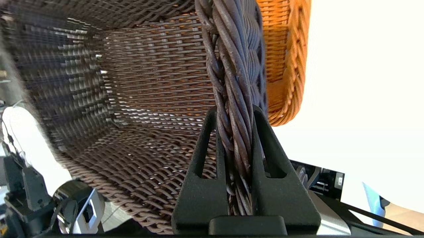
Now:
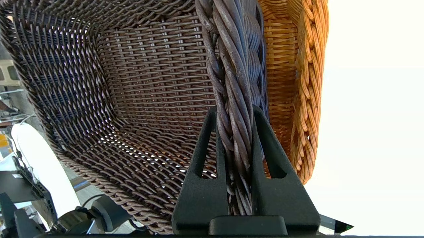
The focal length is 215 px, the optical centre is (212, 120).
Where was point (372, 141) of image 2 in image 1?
[351, 94]
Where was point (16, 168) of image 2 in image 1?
[6, 154]
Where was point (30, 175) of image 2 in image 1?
[22, 160]
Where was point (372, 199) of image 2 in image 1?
[350, 146]
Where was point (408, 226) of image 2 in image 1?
[377, 167]
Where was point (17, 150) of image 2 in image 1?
[8, 134]
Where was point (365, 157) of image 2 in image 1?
[344, 109]
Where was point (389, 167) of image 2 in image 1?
[363, 117]
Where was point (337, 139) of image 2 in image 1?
[322, 95]
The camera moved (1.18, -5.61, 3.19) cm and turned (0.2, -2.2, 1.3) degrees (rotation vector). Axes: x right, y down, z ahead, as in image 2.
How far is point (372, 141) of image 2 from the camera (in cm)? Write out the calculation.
Match in image 1: (351, 94)
Lens distortion: small
Corrected for the turn = (351, 94) rotated by (-0.2, 2.2, -1.3) degrees = (362, 91)
Shift in y = 91 - 141 = -50 px
Pixels from centre = 91 - 120 = -29 px
Depth = (focal length * move down - pixels from centre * move ahead) / shift = (215 * (-5.61) - (-29) * 3.19) / (-50) = (-1206.15 - (-92.51)) / (-50) = -1113.64 / (-50) = 22.3 cm
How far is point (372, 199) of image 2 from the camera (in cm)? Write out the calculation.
Match in image 1: (350, 146)
Lens distortion: small
Corrected for the turn = (350, 146) rotated by (-0.2, 2.2, -1.3) degrees = (363, 144)
Shift in y = 144 - 199 = -55 px
Pixels from centre = 144 - 120 = 24 px
Depth = (focal length * move down - pixels from centre * move ahead) / shift = (215 * (-5.61) - 24 * 3.19) / (-55) = (-1206.15 - 76.56) / (-55) = -1282.71 / (-55) = 23.3 cm
